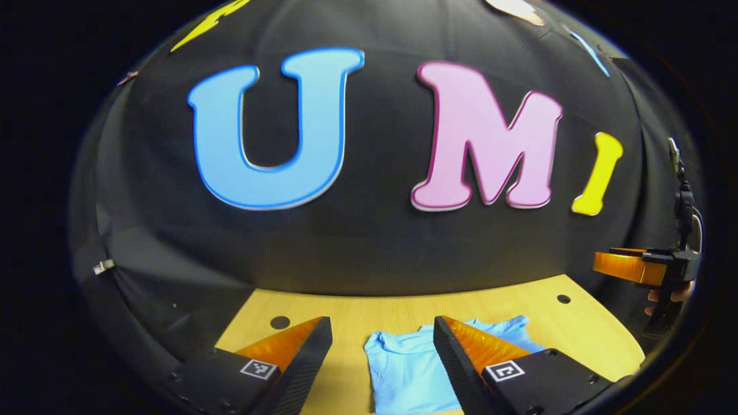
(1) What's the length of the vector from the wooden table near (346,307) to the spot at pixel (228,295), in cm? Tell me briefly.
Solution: Looks like 36.7 cm.
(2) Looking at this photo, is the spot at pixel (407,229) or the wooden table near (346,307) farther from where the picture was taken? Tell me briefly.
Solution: The wooden table near (346,307).
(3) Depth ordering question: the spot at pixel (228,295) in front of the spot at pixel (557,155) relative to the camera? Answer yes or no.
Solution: no
